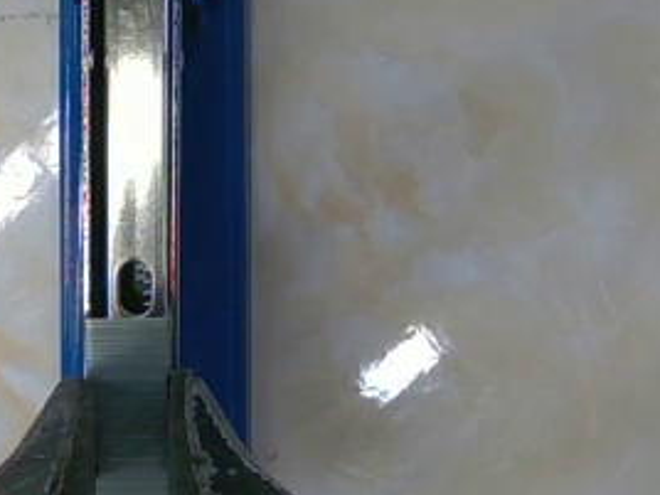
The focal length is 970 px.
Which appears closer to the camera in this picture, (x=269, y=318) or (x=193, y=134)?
(x=193, y=134)

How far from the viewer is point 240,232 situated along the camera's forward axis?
0.175 metres

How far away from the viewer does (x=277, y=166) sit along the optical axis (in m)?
0.182

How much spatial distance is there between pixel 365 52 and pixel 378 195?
0.026m

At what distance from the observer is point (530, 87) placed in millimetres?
182

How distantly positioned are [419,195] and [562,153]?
1.03 inches

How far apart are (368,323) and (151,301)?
0.172 feet

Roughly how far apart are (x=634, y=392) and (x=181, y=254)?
9.0cm

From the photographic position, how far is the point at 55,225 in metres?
0.181

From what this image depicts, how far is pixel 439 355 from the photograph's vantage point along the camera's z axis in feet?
0.621

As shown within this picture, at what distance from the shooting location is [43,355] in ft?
0.609

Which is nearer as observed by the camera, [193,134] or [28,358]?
[193,134]

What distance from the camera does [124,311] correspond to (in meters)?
0.148

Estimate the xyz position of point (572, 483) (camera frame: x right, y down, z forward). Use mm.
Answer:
(46, 46, 195)

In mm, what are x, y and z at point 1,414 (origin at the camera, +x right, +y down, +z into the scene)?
(-66, 34, 187)

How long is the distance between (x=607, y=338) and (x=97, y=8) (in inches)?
4.37

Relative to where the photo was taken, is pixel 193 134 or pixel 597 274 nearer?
pixel 193 134

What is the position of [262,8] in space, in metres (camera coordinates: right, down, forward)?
(-0.013, -0.043, 0.177)

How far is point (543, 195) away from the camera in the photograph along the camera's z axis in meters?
0.185

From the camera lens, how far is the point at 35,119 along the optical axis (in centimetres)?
17.8

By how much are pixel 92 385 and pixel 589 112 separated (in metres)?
0.101
